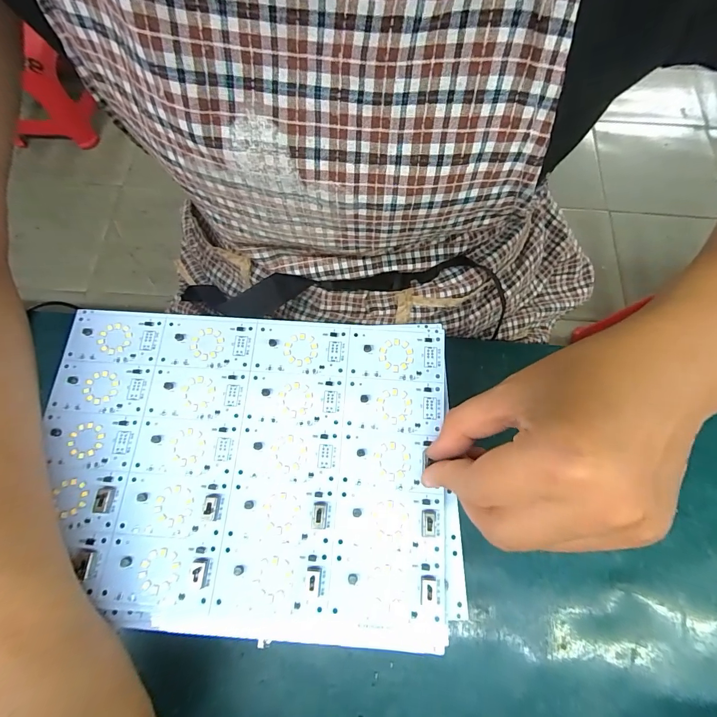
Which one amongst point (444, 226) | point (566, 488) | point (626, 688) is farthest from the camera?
point (626, 688)

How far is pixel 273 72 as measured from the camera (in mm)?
148

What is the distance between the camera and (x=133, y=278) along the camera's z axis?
1126 millimetres

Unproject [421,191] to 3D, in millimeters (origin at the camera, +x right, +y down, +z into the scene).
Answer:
(29, -76, 170)

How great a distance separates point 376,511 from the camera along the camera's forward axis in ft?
0.68

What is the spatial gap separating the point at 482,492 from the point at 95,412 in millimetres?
222

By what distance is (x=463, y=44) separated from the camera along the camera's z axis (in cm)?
13.5

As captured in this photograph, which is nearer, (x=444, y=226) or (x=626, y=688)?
(x=444, y=226)

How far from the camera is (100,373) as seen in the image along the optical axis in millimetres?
231

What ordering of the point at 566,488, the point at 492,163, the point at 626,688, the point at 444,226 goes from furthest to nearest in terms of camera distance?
the point at 626,688
the point at 444,226
the point at 492,163
the point at 566,488

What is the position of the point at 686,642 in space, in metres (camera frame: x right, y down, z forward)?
(0.206, 0.179, 0.234)

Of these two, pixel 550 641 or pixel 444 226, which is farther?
pixel 550 641

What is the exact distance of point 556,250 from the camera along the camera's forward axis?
374 millimetres

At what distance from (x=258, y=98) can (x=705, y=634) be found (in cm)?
39.3

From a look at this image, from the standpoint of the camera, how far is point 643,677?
0.752 ft

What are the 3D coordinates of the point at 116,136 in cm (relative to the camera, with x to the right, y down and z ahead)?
(-87.9, -80.8, 135.2)

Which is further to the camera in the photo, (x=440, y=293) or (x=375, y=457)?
(x=440, y=293)

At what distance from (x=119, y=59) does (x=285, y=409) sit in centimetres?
17.8

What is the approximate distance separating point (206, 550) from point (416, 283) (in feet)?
0.79

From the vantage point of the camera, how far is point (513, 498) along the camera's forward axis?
0.499 ft

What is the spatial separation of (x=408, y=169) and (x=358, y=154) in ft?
0.07

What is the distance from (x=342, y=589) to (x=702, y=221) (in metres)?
1.46

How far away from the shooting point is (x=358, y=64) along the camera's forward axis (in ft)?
0.46
